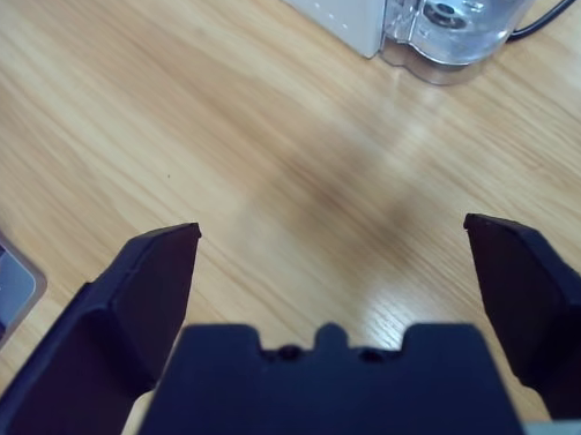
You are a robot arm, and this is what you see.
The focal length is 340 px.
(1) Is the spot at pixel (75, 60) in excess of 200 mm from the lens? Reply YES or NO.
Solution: YES
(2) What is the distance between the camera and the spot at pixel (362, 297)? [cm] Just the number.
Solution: 23
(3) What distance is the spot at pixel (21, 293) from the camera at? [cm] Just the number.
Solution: 26
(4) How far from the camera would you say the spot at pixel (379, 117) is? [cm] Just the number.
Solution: 24
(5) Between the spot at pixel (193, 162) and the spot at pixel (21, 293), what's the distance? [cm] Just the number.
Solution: 16
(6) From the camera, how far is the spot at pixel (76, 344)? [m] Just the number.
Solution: 0.07
